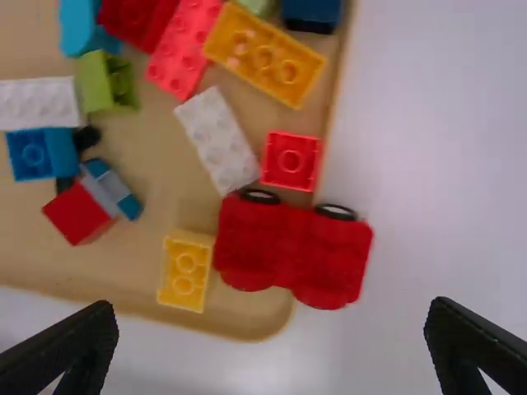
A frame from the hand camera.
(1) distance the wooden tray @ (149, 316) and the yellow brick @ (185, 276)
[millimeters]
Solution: 56 millimeters
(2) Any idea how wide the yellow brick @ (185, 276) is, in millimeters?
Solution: 32 millimeters
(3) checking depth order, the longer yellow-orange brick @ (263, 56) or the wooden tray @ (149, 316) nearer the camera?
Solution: the longer yellow-orange brick
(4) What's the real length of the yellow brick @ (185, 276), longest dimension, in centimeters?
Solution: 5.2 centimeters
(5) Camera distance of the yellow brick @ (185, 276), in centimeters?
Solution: 21.2 centimeters
